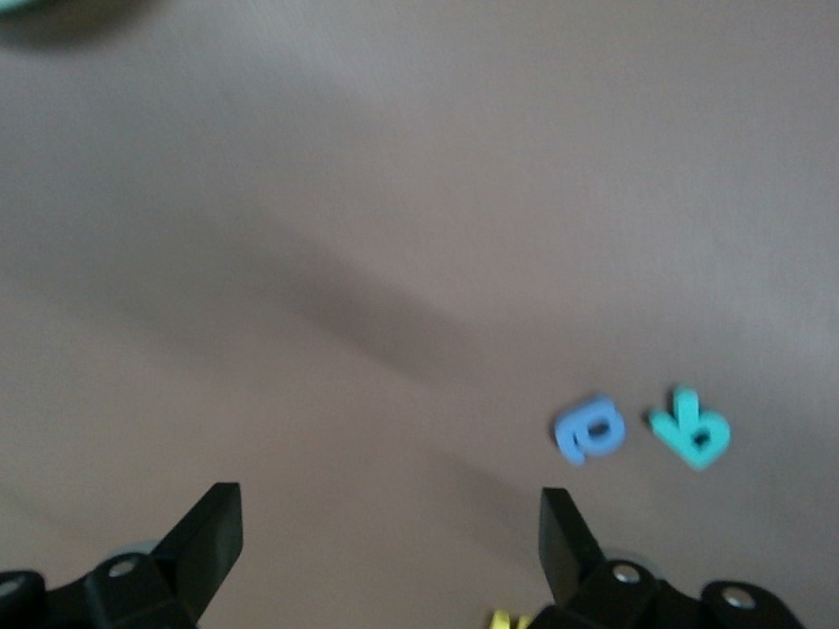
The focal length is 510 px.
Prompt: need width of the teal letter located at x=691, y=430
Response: ~3.3 centimeters.

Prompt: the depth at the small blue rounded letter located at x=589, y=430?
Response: ~25.1 centimeters.

